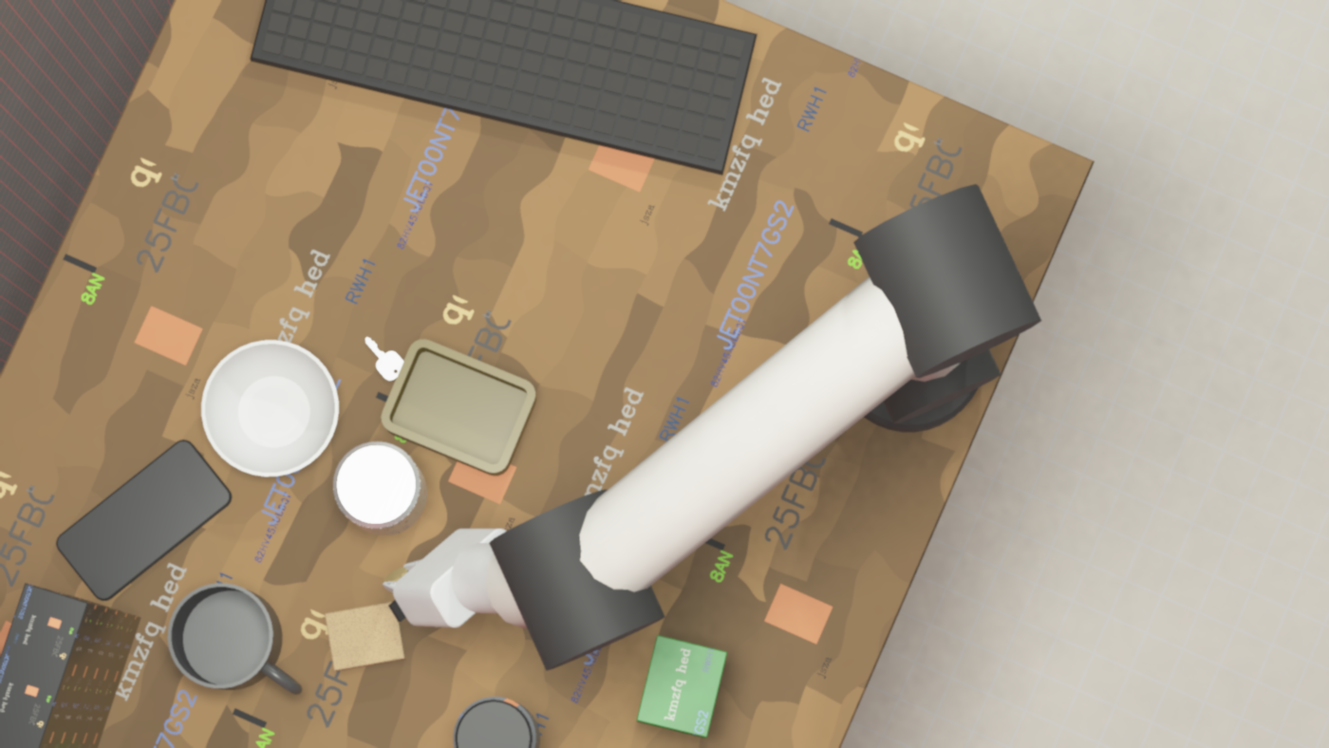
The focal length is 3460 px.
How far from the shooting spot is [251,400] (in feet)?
10.044

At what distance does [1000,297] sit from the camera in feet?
8.122

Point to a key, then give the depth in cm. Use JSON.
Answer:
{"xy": [386, 361], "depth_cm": 306.7}

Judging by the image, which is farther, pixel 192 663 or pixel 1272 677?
pixel 1272 677

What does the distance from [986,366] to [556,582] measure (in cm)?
47.3

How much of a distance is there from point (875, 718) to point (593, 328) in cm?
91.4

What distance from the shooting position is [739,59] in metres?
3.088

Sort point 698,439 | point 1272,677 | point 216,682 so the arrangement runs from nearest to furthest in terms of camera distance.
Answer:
point 698,439 < point 216,682 < point 1272,677

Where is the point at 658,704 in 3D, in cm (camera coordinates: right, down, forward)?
(-0.5, 27.8, 291.4)

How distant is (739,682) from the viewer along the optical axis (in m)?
3.042

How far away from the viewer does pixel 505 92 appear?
10.104 ft

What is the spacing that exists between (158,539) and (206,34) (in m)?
0.454

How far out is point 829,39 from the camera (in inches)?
154.02

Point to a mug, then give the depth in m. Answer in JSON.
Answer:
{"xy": [228, 639], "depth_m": 3.038}

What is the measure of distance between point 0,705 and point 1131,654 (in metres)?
1.516

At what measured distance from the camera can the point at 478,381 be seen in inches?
120.70

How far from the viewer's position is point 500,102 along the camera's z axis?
3079 millimetres

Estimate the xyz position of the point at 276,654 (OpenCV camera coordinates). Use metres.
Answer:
(-0.338, 0.244, 3.016)

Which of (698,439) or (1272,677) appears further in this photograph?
(1272,677)
